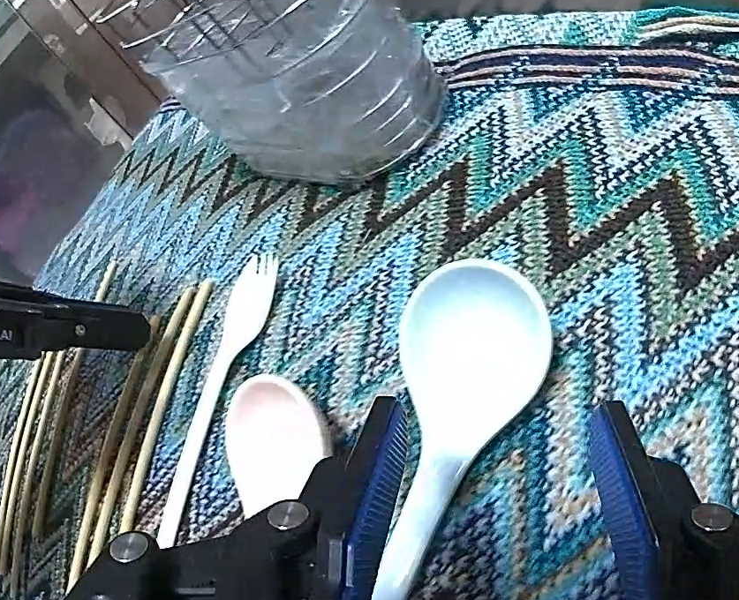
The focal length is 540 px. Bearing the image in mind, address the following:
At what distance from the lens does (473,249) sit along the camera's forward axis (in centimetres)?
19.6

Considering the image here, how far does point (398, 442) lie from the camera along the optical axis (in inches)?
4.32

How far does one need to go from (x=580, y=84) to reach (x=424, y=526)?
18.7 centimetres

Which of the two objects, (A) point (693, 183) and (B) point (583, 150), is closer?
(A) point (693, 183)

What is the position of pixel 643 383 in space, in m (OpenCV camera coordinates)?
(0.076, 0.025, 0.139)

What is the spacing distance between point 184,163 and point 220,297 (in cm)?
15.6

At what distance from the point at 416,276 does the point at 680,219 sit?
0.321ft

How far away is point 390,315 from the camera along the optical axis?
203mm

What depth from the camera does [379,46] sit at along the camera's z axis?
0.201 meters

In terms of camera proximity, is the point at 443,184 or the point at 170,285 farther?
the point at 170,285

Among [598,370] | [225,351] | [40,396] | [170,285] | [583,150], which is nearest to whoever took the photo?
[598,370]

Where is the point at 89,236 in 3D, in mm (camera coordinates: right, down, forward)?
(-240, -49, 416)

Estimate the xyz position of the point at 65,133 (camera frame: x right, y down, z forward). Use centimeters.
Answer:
(-74.9, -37.0, 111.5)

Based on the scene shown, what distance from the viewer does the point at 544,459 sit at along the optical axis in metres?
0.146

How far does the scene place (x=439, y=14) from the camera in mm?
314

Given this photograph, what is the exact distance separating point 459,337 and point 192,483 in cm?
13.8

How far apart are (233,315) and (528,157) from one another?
0.148 m

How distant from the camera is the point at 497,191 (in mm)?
204

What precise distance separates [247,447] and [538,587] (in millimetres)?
110

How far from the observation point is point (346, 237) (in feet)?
0.784

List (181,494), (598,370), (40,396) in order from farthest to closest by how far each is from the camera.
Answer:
(40,396) > (181,494) > (598,370)

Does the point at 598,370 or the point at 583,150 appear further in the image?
the point at 583,150

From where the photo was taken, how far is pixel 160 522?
220 mm
